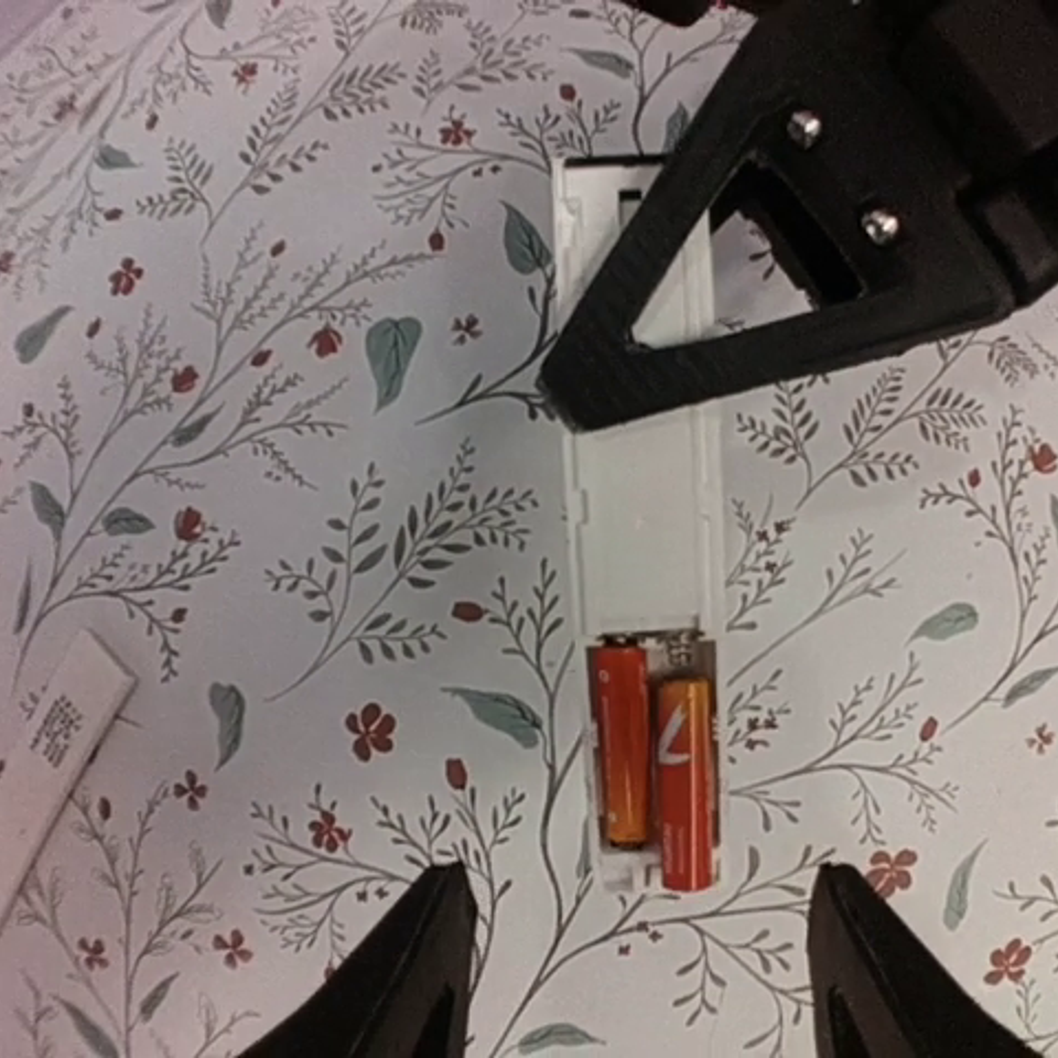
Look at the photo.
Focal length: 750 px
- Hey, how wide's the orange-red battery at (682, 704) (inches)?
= 0.4
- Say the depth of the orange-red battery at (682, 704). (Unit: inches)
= 5.5
